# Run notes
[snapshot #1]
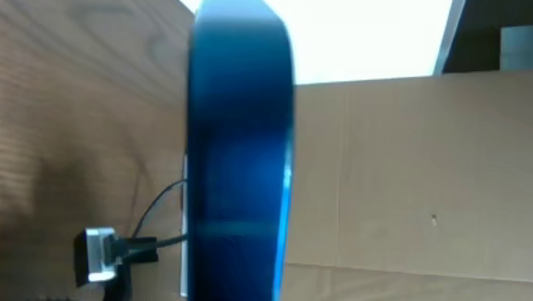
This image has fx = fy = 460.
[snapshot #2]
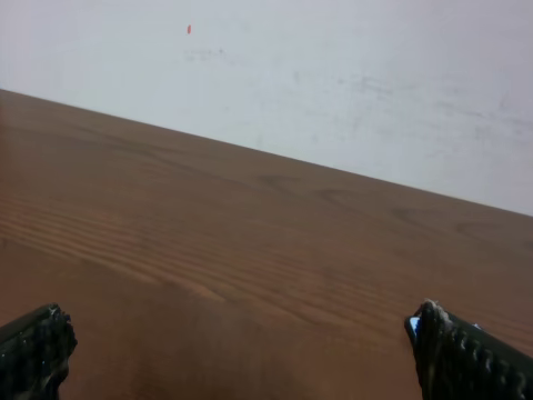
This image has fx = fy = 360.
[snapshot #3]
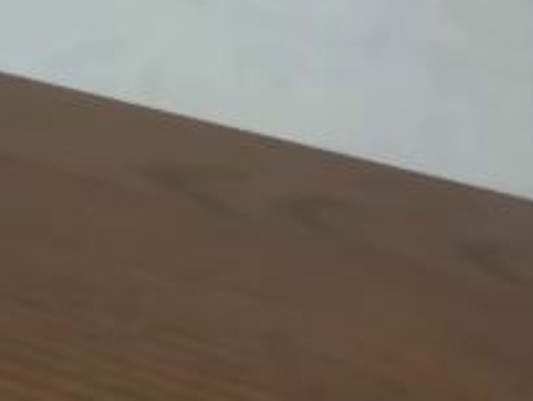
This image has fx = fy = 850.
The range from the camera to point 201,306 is 42.6 cm.
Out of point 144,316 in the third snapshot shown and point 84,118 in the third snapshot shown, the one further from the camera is point 84,118 in the third snapshot shown.
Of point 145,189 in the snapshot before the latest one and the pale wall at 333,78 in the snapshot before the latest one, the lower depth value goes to point 145,189 in the snapshot before the latest one.
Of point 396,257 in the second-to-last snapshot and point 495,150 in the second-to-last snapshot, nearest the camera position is point 396,257 in the second-to-last snapshot.
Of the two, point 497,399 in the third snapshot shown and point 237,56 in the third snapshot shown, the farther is point 237,56 in the third snapshot shown.
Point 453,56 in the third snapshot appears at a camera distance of 60.5 cm.
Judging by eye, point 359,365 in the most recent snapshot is 41.9 cm from the camera.
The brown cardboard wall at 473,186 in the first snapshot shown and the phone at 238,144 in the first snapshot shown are 96.2 cm apart.
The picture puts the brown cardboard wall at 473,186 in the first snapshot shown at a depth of 92.2 cm.
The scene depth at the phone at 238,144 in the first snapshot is 5.3 cm.
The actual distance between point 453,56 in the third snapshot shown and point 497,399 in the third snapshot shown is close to 26.4 cm.
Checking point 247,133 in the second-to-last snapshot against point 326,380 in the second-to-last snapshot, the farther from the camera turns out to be point 247,133 in the second-to-last snapshot.
